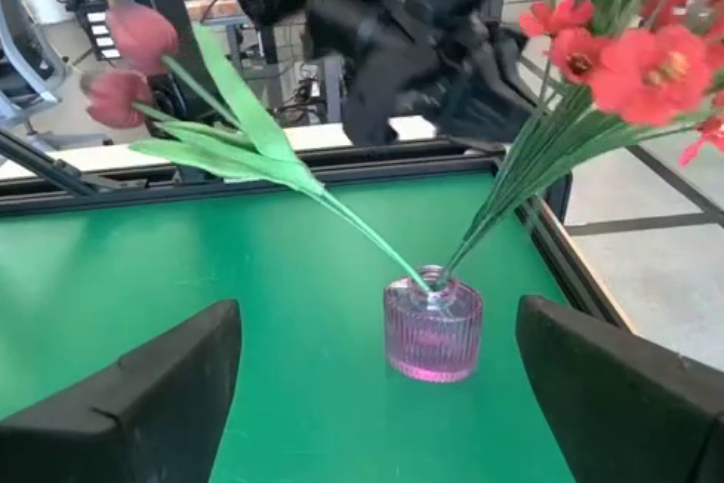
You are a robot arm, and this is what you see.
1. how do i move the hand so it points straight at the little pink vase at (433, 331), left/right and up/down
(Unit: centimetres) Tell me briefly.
Needs 5.9 centimetres right and 11.2 centimetres down to point at the little pink vase at (433, 331).
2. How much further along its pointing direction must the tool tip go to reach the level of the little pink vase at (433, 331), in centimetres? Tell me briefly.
About 19.0 centimetres along the axis.
